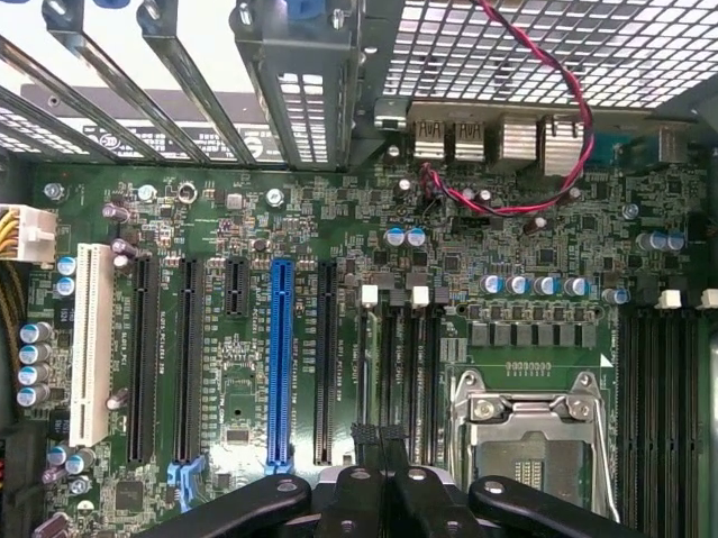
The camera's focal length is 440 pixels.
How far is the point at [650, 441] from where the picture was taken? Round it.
About 21 centimeters.

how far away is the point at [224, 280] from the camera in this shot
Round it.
About 20 centimeters.

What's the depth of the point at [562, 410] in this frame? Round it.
About 21 centimeters.

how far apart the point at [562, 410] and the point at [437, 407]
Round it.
About 6 centimeters.

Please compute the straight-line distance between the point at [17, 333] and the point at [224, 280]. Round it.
About 9 centimeters.

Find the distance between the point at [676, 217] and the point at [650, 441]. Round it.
About 11 centimeters.

